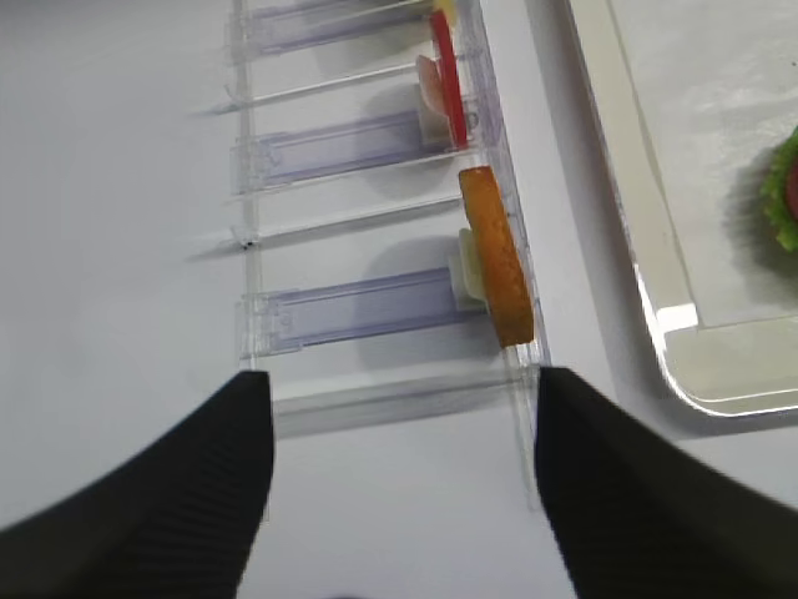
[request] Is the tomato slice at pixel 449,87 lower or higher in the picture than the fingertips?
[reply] higher
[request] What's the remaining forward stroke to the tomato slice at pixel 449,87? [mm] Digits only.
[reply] 260
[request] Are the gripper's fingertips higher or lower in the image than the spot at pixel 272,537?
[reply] higher
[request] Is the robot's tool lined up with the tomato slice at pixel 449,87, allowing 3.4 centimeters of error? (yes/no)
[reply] no
